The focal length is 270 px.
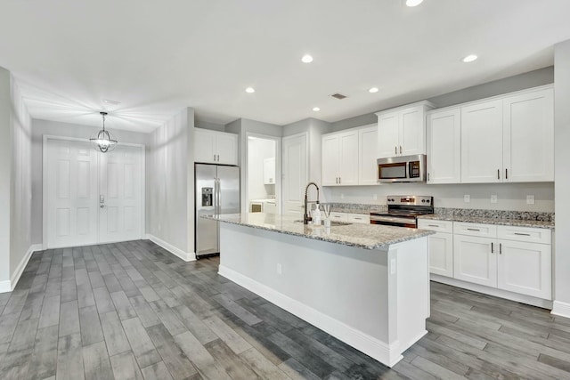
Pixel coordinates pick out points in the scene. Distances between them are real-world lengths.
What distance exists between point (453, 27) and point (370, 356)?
9.44ft

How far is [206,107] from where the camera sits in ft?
15.9

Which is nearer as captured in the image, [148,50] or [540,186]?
[148,50]

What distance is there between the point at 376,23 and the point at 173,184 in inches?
175

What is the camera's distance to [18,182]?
12.9 ft

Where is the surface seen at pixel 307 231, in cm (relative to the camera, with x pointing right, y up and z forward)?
(20, -36, 237)

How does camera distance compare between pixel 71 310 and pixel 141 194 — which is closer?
pixel 71 310

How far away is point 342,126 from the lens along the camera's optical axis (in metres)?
5.81

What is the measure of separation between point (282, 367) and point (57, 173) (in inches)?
252

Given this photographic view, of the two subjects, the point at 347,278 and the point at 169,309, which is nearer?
the point at 347,278

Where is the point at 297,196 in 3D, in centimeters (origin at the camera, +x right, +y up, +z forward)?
(27, -13, 570)

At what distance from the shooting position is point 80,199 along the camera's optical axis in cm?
611

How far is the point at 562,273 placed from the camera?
2.74 metres

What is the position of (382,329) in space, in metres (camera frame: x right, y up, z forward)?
(0.72, -1.04, 2.03)

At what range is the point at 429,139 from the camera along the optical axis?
4.10m

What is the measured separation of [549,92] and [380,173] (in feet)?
7.29

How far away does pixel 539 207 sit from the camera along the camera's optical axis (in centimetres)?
339

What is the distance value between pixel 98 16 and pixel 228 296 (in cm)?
301

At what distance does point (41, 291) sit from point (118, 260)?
4.75 ft

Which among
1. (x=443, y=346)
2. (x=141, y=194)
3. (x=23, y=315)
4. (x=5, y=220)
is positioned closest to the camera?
(x=443, y=346)

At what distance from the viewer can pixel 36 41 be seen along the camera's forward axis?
267 centimetres

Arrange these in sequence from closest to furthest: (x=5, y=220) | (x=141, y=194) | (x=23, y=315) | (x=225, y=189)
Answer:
(x=23, y=315) → (x=5, y=220) → (x=225, y=189) → (x=141, y=194)

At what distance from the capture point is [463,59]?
306 cm
